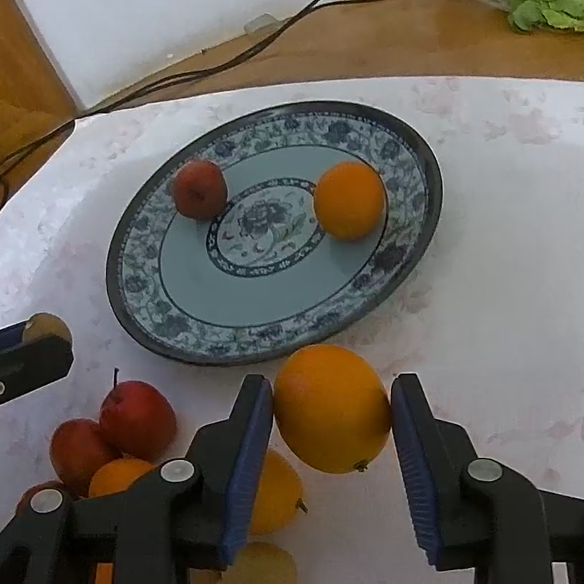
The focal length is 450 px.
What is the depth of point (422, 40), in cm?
34.3
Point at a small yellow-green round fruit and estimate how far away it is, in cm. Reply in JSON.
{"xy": [262, 574], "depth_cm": 11.4}
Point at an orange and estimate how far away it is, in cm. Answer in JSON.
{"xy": [351, 190], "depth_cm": 19.0}
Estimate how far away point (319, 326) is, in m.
0.170
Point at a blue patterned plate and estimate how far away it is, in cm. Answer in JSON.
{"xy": [251, 285], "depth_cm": 20.3}
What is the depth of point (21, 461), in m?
0.173
